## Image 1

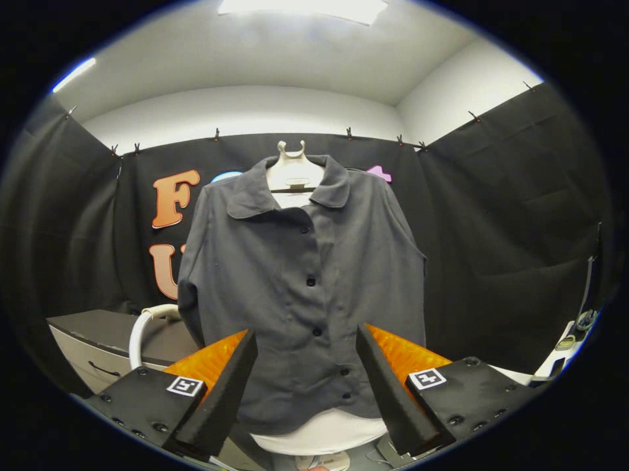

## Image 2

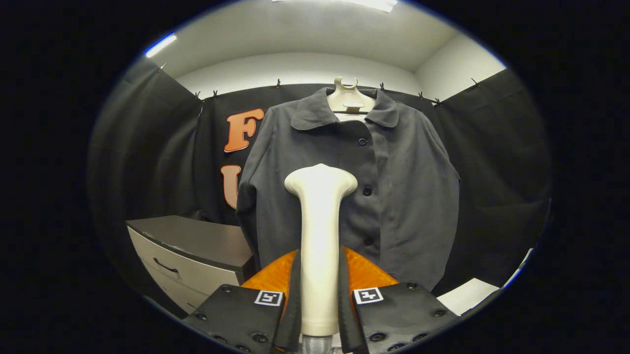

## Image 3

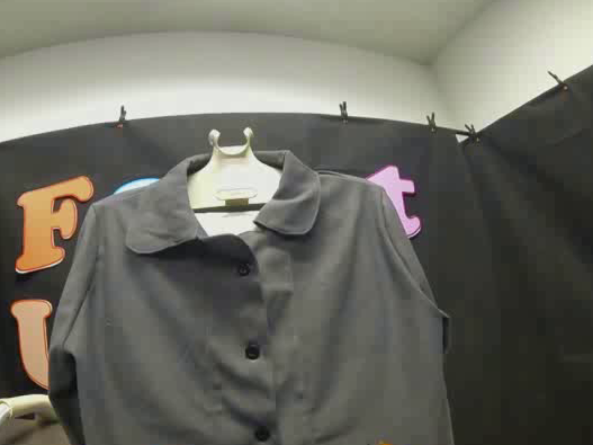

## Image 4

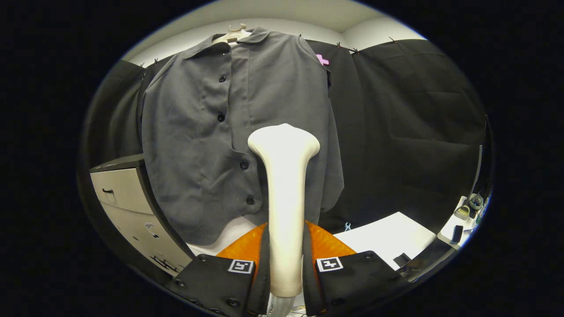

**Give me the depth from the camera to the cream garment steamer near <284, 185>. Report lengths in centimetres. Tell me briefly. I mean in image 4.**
14 cm from the camera.

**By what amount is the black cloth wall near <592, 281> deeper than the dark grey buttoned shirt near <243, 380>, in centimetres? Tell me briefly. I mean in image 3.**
I'd say 54 cm.

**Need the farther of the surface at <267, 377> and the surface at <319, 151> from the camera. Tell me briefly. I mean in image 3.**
I'd go with the surface at <319, 151>.

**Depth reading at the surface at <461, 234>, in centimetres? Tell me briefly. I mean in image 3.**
Close to 120 cm.

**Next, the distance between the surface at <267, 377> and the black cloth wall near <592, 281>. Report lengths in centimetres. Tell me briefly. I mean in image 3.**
About 110 cm.

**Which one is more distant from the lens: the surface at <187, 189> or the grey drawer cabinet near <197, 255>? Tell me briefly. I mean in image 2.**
The surface at <187, 189> is further away.

